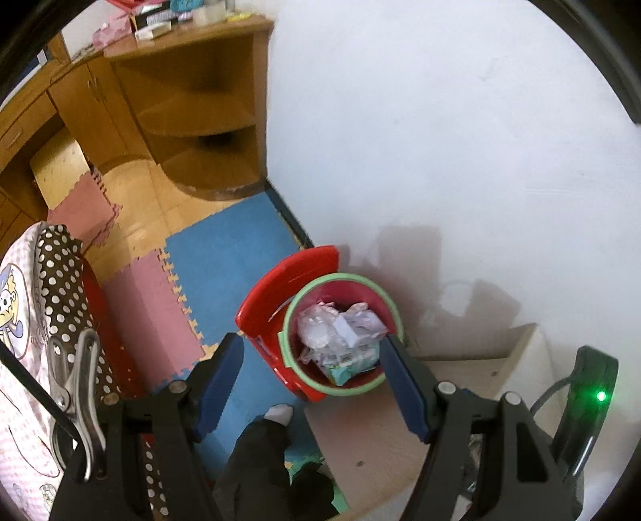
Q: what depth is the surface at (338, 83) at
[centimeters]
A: 35.9 cm
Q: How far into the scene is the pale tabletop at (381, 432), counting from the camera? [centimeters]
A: 37.6 cm
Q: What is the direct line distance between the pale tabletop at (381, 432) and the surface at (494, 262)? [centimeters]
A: 35.5 cm
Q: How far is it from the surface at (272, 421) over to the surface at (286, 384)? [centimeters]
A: 26.0 cm
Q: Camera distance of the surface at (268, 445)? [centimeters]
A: 57.8 cm
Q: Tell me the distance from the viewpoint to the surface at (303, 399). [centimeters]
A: 83.9 cm
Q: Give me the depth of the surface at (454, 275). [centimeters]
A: 38.8 cm
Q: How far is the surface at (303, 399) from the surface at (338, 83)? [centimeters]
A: 96.2 cm
